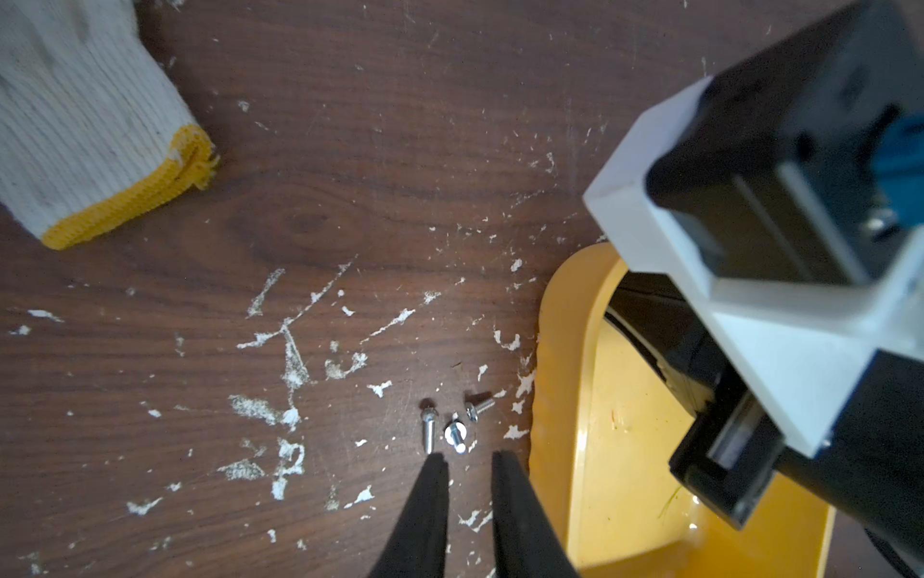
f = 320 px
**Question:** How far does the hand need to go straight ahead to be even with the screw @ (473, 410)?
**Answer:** 7.0 centimetres

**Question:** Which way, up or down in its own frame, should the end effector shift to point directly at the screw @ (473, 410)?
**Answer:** down

